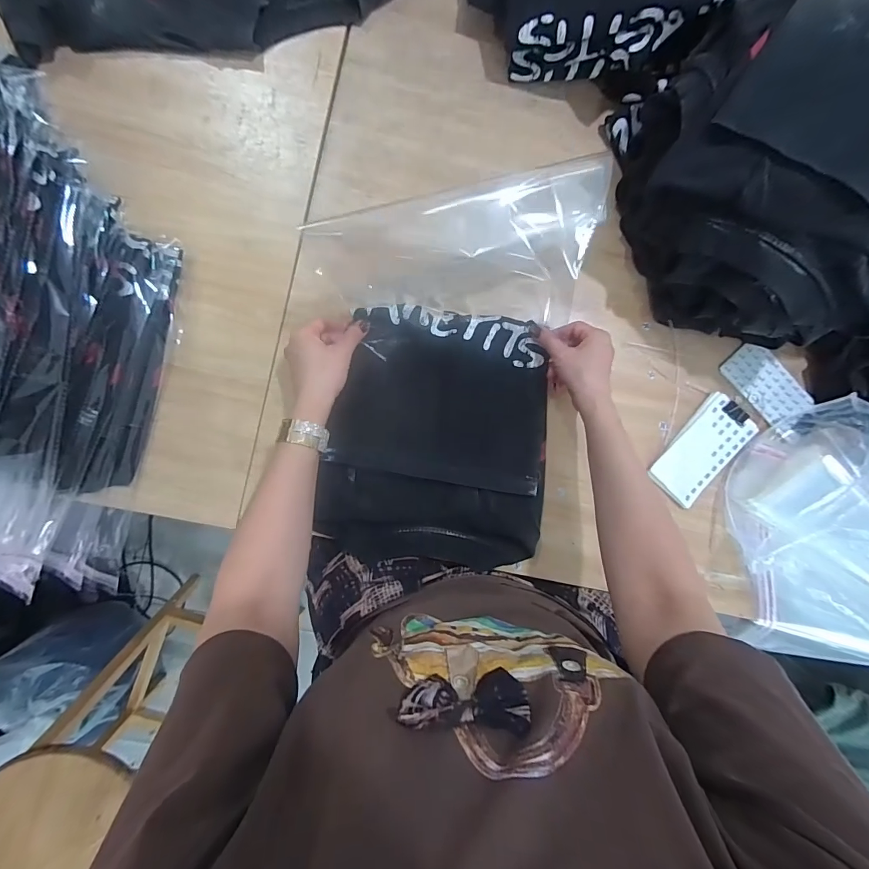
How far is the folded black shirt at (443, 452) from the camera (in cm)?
49.6
